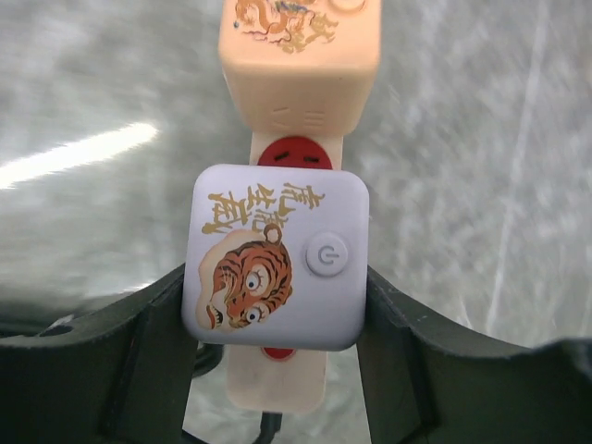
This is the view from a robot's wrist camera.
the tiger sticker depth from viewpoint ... 11.0 centimeters
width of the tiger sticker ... 2.8 centimeters
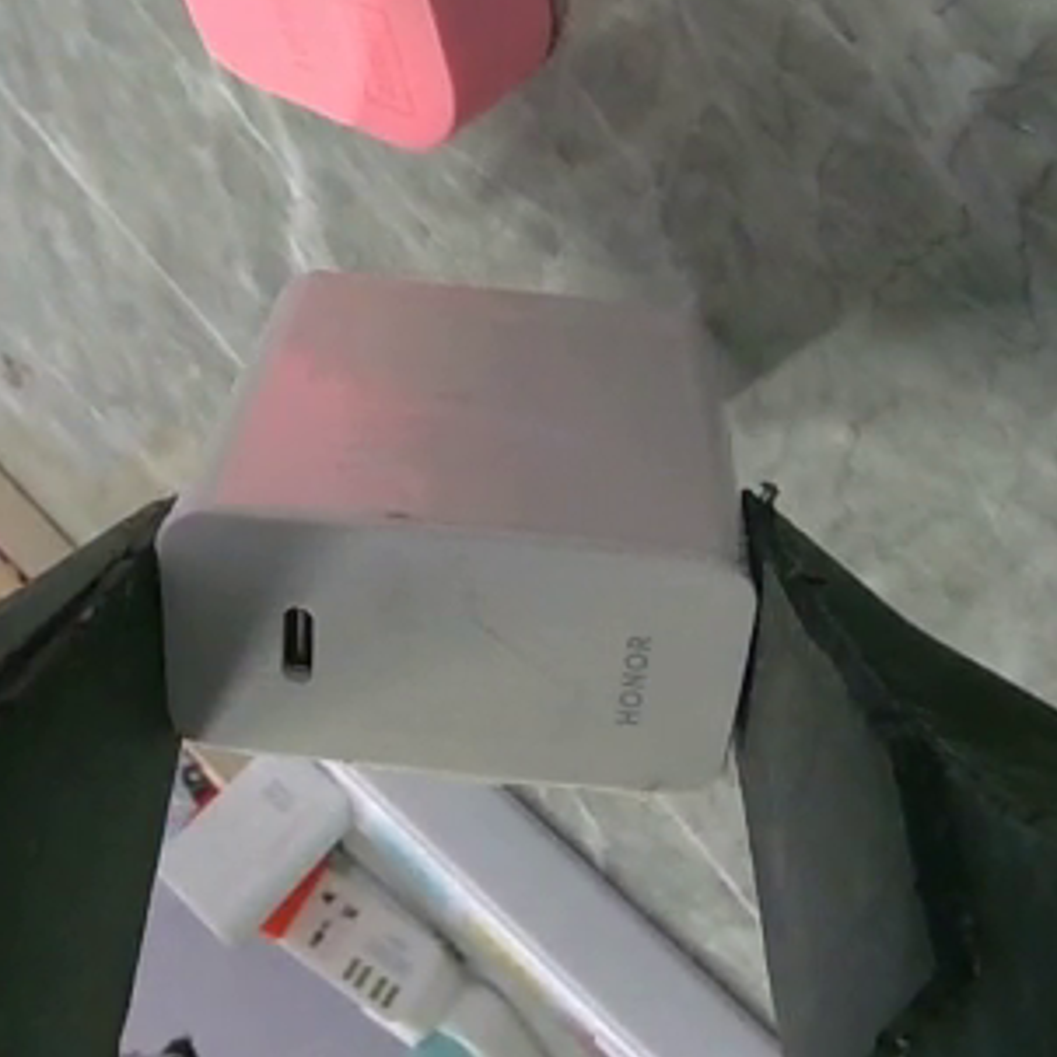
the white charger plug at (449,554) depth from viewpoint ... 12.3 centimeters
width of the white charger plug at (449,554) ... 5.1 centimeters
